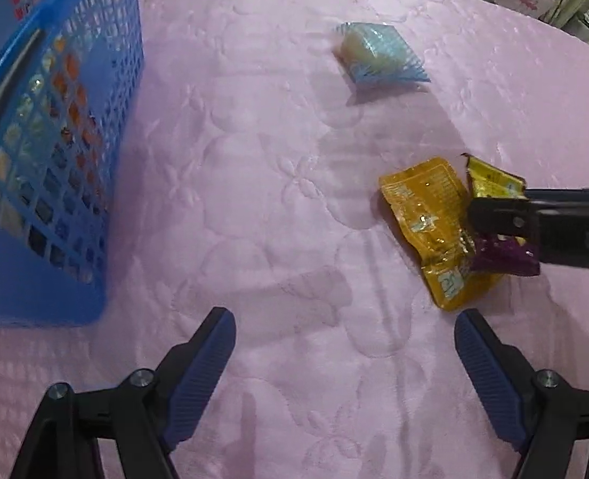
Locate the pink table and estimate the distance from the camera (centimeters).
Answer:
(285, 184), 19.5 centimeters

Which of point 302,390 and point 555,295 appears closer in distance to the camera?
point 302,390

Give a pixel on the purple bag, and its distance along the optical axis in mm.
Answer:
(503,259), 155 mm

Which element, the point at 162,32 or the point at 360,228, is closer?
the point at 360,228

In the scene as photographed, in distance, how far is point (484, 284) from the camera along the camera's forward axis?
6.88 inches

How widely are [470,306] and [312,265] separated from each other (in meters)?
0.099

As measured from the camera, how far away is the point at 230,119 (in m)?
0.210

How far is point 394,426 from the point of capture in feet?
0.486

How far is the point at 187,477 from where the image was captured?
13.2cm

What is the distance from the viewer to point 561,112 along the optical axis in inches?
10.02

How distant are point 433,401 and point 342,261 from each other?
0.096m

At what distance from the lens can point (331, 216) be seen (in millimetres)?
190

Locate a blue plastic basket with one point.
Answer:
[18,120]

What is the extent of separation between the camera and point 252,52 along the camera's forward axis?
23.7 centimetres

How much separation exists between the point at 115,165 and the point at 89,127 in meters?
0.054

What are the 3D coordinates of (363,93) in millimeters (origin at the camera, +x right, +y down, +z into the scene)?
(51, -111, 228)

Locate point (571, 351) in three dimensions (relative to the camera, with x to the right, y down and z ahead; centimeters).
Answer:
(19.6, 8.7, 16.3)

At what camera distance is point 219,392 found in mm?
151

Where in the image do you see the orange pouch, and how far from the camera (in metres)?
[429, 216], 0.187 metres

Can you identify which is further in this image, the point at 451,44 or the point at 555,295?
the point at 451,44

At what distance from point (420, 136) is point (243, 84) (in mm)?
138
